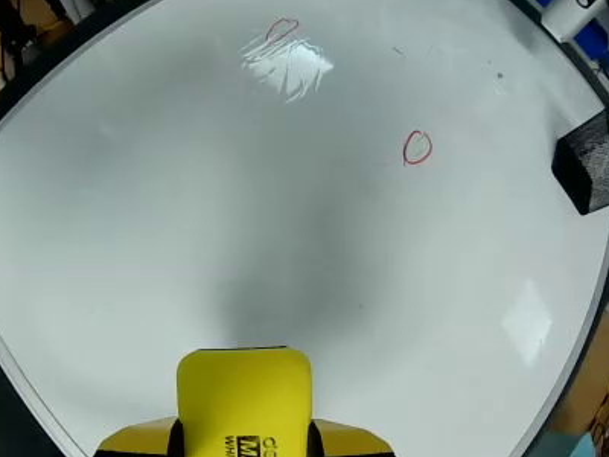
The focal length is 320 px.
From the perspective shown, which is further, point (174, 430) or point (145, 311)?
point (145, 311)

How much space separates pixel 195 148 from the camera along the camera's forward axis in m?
0.22

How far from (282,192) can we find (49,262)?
7.07 inches

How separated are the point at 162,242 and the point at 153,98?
0.13m

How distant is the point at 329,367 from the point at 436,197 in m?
0.15

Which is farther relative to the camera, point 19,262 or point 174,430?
point 19,262

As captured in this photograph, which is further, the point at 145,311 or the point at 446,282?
the point at 446,282

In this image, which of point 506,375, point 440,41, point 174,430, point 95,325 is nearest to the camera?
point 174,430

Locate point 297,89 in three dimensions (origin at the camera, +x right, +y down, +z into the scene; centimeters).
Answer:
(-0.1, -11.4, 24.5)

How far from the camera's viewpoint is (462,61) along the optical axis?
294 millimetres

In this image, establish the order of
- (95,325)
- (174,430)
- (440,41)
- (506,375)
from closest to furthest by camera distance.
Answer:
(174,430) < (95,325) < (506,375) < (440,41)

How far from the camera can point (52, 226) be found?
0.618ft

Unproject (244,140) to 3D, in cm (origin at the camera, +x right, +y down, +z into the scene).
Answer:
(-4.1, -6.4, 22.5)

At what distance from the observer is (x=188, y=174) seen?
0.21 m

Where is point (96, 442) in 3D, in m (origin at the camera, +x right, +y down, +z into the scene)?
(-0.141, 0.146, 0.150)

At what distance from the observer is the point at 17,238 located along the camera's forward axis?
0.593 feet

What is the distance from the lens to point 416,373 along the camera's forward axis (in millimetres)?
197

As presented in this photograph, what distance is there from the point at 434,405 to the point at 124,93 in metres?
0.35

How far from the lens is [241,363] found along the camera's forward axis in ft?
0.31

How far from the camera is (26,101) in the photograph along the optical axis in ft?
0.71

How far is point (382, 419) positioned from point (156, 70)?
0.33 m

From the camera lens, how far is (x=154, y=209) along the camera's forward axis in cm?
20.2

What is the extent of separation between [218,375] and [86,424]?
16.1cm
